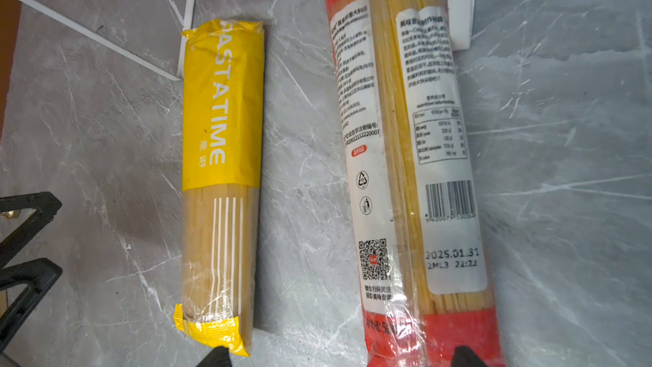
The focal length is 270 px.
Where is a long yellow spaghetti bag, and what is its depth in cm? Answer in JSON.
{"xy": [425, 282], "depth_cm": 15.3}
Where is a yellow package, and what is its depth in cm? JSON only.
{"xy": [223, 48], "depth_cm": 23.9}
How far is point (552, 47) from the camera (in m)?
0.167
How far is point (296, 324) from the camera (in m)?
0.222
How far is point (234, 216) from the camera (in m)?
0.216
